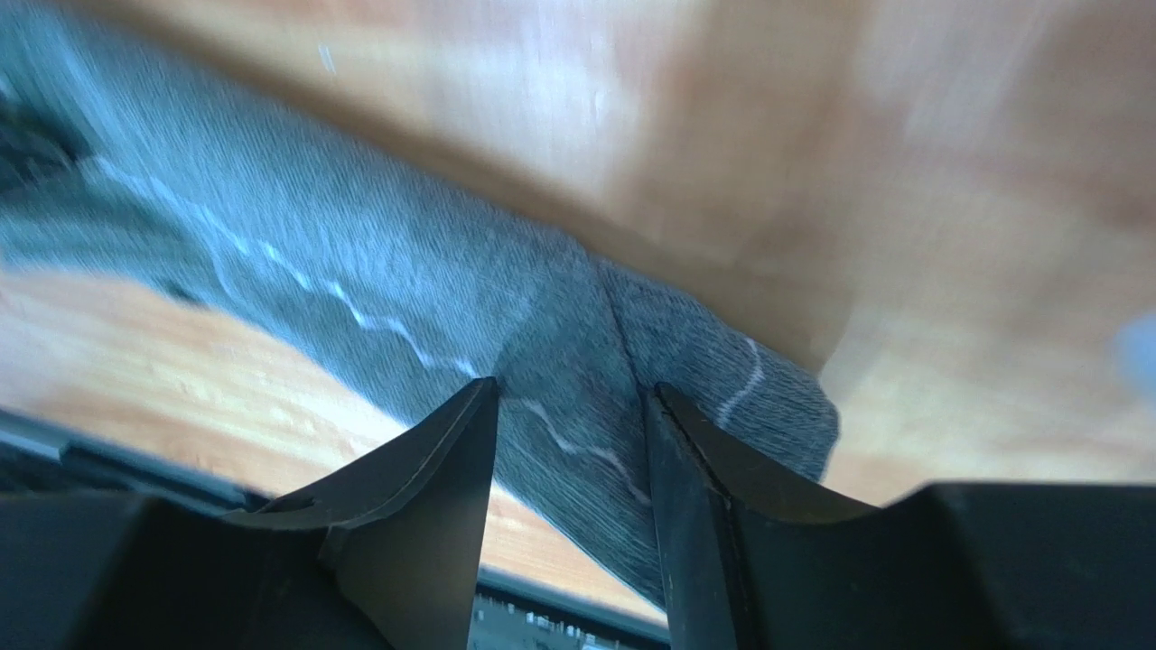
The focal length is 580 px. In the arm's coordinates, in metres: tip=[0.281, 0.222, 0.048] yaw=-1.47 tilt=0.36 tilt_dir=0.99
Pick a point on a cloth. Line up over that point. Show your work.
Cloth: at (219, 199)
Going straight down, the gripper lands at: (568, 389)
Offset right in the image ≈ -0.103 m
Offset up in the image ≈ 0.036 m
Image right, in the arm's axes = (cos(yaw), sin(yaw)) = (cos(-1.47), sin(-1.47)) = (0.101, -0.995)
Image up, in the arm's axes = (-sin(yaw), cos(yaw)) = (0.995, 0.101)
Move = offset right · image right + offset up · image up = -0.103 · (0.101, -0.995) + 0.036 · (0.995, 0.101) = (0.025, 0.106) m
New position = tip + move = (0.281, 0.222) + (0.025, 0.106) = (0.306, 0.328) m
Distance to move = √(0.025² + 0.106²) = 0.109 m
Lined up already (within 0.02 m)? 0.109 ≥ 0.02, so no
